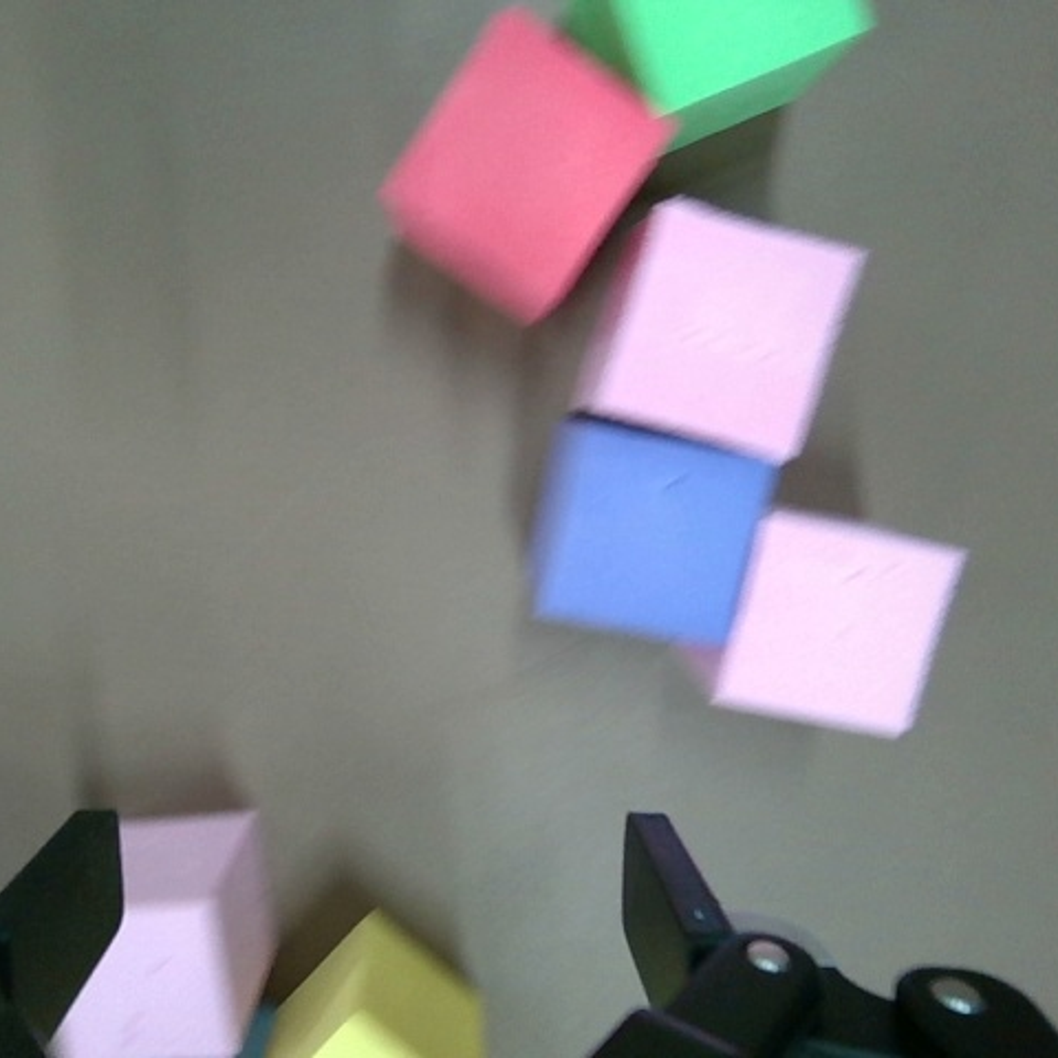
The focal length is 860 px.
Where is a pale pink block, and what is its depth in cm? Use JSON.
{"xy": [843, 607], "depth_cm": 25.9}
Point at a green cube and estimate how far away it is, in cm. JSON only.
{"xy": [715, 65], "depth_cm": 23.8}
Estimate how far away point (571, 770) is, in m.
0.335
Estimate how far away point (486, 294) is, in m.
0.306
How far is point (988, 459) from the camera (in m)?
0.311
